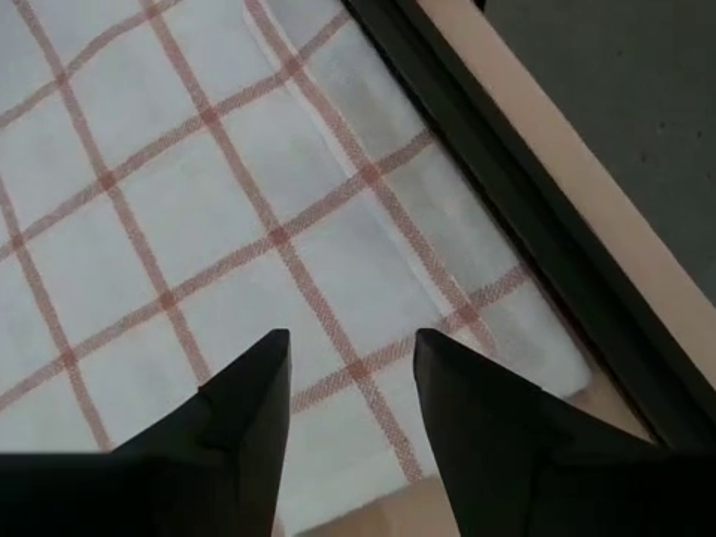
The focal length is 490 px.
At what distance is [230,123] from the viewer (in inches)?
8.72

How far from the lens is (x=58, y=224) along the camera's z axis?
0.735 ft

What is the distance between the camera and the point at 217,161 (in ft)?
0.72

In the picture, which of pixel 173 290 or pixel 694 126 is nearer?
pixel 173 290

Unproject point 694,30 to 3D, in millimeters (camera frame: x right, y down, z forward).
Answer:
(596, -425, 918)

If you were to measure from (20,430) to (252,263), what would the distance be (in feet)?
0.46

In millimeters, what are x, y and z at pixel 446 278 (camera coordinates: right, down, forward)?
(36, 4, 205)

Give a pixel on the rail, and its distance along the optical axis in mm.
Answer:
(539,224), 189 mm

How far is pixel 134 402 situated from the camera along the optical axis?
0.21m

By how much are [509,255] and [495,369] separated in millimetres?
123

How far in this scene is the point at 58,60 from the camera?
23.6 centimetres

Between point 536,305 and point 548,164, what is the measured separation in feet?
0.18

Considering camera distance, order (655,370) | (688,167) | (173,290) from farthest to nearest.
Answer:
(688,167), (173,290), (655,370)

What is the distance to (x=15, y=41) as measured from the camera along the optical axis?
0.24 metres

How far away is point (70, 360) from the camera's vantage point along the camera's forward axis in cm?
21.5

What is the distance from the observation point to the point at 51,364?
0.709 feet
